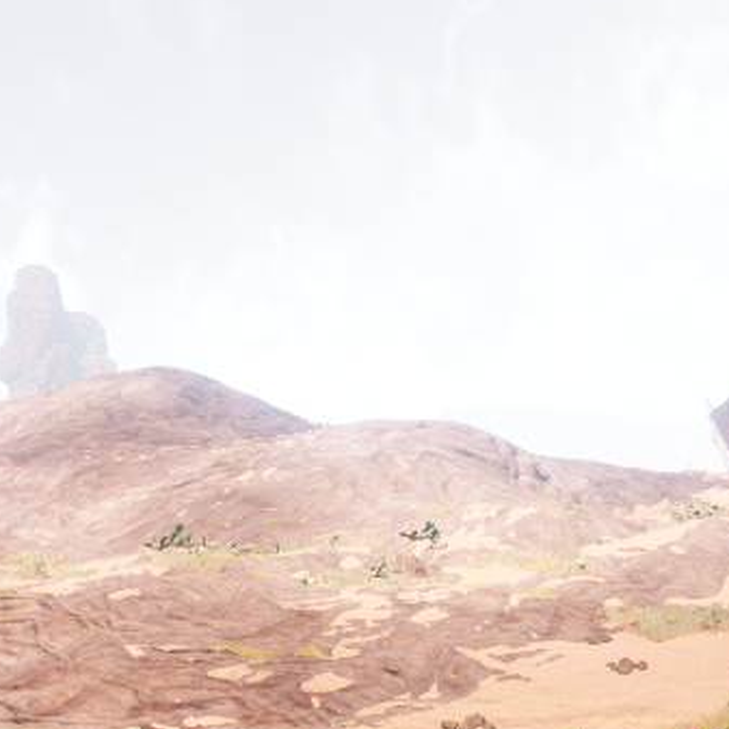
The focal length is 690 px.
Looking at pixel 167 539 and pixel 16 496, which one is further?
pixel 16 496

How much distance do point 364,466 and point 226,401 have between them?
20.4 meters

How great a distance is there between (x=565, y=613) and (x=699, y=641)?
97.9 inches

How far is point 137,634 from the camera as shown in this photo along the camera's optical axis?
9314 mm

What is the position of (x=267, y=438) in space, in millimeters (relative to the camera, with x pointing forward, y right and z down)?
(34820, -4781, 3615)

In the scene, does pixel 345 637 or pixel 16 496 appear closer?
pixel 345 637

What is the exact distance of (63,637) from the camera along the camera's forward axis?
29.4ft

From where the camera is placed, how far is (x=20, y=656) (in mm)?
8304

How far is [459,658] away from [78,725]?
473 cm

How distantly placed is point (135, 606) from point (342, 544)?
7965mm

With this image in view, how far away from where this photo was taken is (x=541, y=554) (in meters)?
14.3

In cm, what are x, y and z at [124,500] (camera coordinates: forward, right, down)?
(2341, -787, 446)

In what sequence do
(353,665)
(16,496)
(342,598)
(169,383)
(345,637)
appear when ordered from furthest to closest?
(169,383)
(16,496)
(342,598)
(345,637)
(353,665)

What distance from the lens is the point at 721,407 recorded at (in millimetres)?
60841

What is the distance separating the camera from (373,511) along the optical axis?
805 inches

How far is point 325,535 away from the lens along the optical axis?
60.9 ft

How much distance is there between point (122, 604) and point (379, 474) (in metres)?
13.4

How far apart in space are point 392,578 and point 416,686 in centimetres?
468

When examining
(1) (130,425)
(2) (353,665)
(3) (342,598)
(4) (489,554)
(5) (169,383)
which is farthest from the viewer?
(5) (169,383)

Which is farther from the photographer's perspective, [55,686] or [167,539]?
[167,539]

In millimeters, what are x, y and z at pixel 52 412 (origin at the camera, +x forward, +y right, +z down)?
(37340, -16431, 2479)

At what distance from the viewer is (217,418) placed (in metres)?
38.1

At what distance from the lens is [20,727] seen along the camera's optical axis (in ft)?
22.5
